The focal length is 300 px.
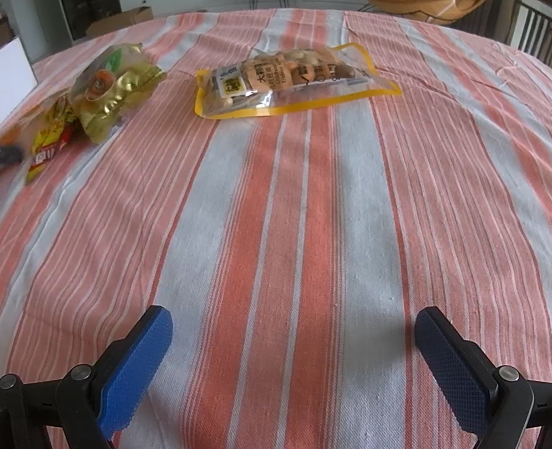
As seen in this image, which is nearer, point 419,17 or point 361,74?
point 361,74

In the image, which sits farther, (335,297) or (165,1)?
(165,1)

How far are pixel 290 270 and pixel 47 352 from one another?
13.2cm

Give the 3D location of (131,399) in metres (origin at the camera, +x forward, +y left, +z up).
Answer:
(0.071, 0.044, -0.052)

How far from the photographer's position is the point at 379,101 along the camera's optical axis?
21.5 cm

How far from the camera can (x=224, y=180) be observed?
0.17 meters

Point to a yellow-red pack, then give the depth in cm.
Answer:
(51, 136), 19.6 cm

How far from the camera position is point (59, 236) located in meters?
0.15

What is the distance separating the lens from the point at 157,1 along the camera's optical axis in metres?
2.02

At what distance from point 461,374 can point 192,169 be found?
17.0 centimetres

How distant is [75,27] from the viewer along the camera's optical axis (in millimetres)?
2164

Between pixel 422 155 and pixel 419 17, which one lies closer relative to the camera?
pixel 422 155

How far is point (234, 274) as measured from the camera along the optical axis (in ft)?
0.43

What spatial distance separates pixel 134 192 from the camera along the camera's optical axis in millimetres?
167

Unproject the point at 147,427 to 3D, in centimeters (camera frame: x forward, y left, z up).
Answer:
(9.1, 5.2, -8.1)

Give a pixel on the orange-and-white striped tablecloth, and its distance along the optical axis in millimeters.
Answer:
[342,219], 147 millimeters

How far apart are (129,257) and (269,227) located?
7.4 cm

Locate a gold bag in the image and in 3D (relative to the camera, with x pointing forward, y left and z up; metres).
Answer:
(114, 92), at (0.181, 0.119, 0.095)

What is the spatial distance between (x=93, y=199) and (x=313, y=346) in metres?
0.16

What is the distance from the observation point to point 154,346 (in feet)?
0.31
